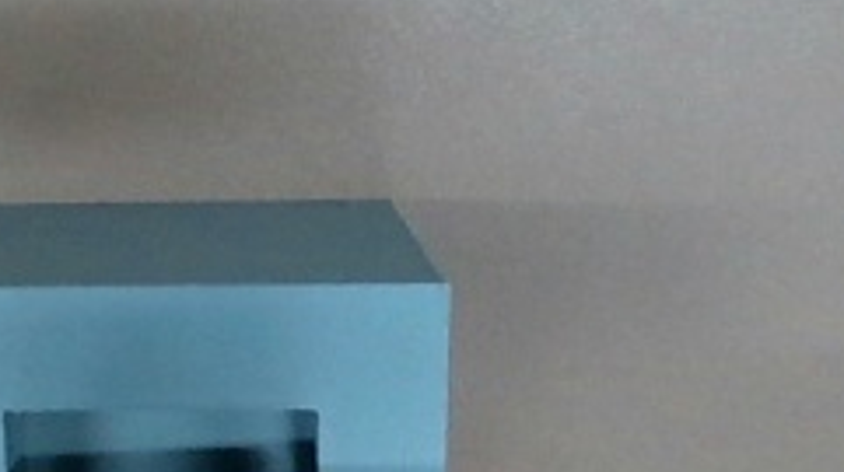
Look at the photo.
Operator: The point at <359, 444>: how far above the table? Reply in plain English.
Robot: Its height is 7.9 cm.
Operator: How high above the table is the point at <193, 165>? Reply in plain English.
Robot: Its height is 0.0 cm.
